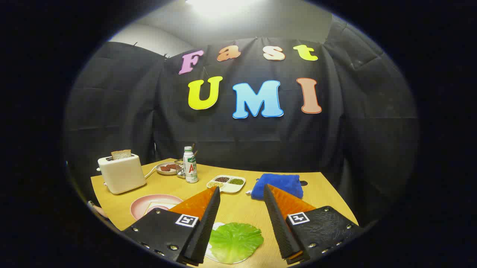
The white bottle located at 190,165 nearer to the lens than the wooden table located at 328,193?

No

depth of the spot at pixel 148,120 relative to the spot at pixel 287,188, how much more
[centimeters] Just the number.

48.8

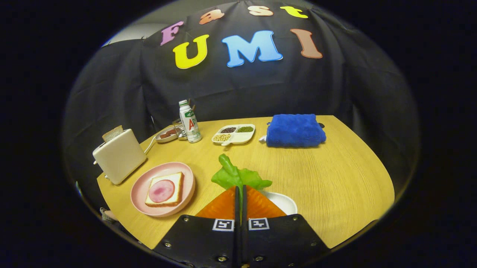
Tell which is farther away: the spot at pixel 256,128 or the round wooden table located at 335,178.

spot at pixel 256,128

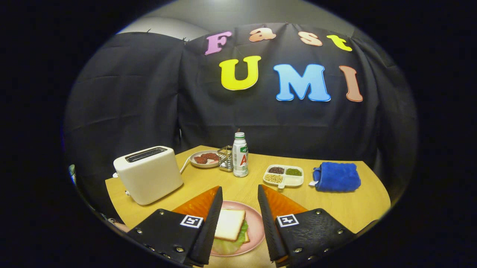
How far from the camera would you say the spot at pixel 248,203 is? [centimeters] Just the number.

29.9

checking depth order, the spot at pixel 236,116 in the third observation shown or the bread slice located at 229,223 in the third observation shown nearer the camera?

bread slice located at 229,223 in the third observation shown

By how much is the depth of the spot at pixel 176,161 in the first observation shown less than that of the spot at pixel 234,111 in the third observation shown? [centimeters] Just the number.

19.9

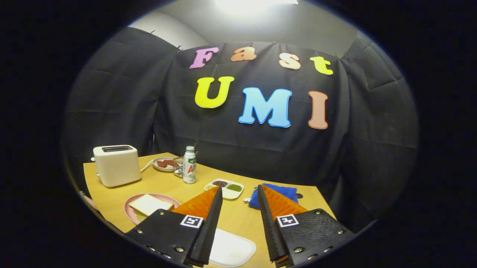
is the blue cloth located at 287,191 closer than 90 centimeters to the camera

Yes

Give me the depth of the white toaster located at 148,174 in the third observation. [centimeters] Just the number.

23.9

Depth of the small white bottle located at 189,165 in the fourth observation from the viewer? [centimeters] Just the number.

47.7

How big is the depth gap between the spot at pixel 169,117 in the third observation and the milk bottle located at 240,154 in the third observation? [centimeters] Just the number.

38.8

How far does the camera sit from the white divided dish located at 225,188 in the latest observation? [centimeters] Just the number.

47.8

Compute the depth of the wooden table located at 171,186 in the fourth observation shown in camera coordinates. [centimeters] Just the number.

41.1

